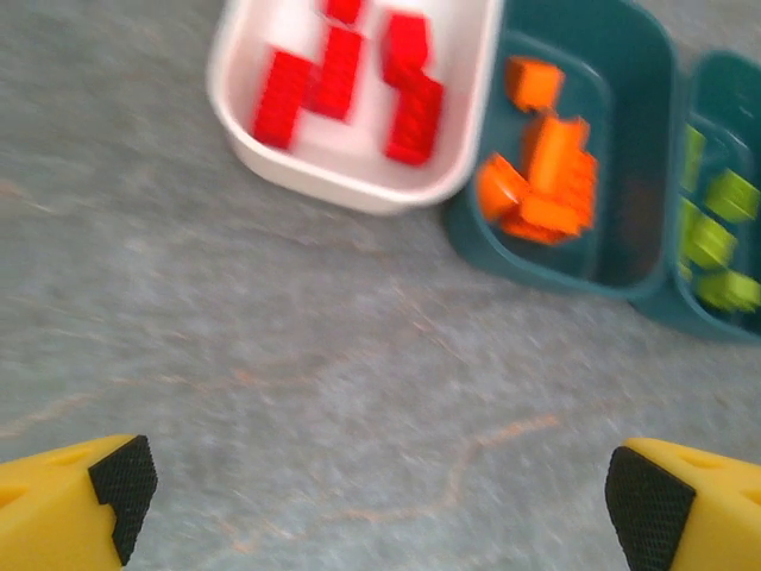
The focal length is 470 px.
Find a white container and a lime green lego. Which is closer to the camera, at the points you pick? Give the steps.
White container: pixel (313, 171), depth ≈ 26.5 cm
Lime green lego: pixel (733, 199), depth ≈ 42.6 cm
Comparison: 26.5 < 42.6
Closer to the camera: white container
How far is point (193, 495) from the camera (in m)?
0.278
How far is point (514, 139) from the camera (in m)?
0.390
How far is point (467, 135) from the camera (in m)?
0.302
